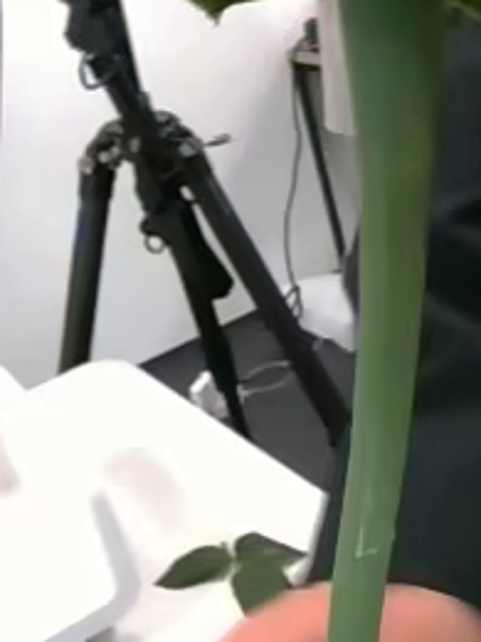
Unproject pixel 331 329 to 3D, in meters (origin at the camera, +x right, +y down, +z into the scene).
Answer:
(0.244, 0.021, 2.574)

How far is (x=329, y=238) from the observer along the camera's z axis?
282.3cm

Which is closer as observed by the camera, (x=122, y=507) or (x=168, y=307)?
(x=122, y=507)

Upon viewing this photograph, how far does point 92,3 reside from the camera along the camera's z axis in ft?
3.416

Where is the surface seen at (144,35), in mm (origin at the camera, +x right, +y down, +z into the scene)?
(-225, -674, 2285)

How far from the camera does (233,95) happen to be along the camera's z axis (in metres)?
2.477

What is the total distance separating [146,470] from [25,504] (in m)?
0.108

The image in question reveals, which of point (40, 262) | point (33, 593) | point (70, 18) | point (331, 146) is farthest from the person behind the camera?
point (331, 146)

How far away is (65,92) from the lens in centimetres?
213.8

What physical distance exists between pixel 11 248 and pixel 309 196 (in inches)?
35.64

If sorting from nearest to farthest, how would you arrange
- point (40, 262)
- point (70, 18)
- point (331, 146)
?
point (70, 18) → point (40, 262) → point (331, 146)

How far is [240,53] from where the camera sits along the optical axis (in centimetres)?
245.0

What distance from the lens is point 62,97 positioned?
213.7 centimetres

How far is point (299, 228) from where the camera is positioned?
274.0 cm

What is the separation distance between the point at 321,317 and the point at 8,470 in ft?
5.779

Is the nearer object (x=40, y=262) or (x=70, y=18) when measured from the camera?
(x=70, y=18)

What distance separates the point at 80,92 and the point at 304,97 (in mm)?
705

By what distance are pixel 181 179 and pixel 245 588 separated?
0.581m

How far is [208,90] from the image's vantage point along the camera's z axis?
95.60 inches

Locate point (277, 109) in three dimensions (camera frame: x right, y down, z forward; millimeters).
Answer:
(100, -565, 2568)

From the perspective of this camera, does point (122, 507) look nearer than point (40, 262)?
Yes

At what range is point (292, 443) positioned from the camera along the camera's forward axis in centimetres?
210.8

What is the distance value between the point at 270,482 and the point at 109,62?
512 mm
